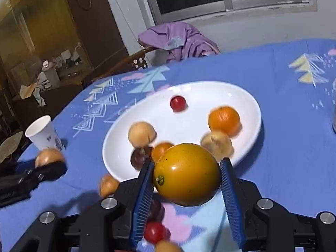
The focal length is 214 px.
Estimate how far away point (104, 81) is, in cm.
72.6
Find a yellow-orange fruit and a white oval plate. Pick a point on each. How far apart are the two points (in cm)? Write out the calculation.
Yellow-orange fruit: at (186, 174), depth ≈ 10.5 cm
White oval plate: at (201, 95), depth ≈ 41.6 cm
Gap across the image ≈ 6.6 cm
Depth gap = 41.6 - 10.5 = 31.1 cm
Total distance = sqrt(gap across the image^2 + depth gap^2) = sqrt(6.6^2 + 31.1^2) = 31.8 cm
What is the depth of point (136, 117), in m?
0.41
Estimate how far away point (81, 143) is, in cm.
43.2
